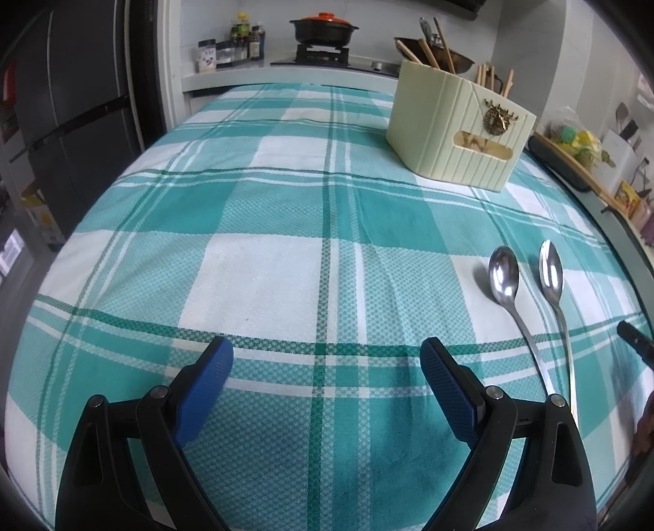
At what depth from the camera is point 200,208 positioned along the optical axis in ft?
0.61

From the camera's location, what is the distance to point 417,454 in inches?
3.56

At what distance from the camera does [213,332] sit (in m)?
0.12

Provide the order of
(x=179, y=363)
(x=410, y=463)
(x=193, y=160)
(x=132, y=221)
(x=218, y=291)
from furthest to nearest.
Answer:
(x=193, y=160) > (x=132, y=221) > (x=218, y=291) > (x=179, y=363) > (x=410, y=463)

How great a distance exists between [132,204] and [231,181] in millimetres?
103

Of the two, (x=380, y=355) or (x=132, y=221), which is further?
(x=132, y=221)

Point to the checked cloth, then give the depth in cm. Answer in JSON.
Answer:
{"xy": [266, 266], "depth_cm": 15.5}

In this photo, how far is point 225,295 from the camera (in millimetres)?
138

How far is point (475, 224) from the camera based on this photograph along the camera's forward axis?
0.21m

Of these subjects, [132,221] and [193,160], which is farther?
[193,160]

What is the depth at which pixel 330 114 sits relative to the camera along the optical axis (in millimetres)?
372

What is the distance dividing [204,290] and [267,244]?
5.3 cm

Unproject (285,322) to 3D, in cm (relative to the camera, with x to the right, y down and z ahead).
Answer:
(-2.1, 2.7, 13.2)

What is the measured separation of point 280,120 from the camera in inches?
13.14

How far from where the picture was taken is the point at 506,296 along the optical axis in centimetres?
14.9

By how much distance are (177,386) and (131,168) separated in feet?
0.99

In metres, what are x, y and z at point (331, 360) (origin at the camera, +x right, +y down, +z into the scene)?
(0.003, 0.045, 0.121)

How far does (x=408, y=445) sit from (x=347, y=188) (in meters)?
0.20
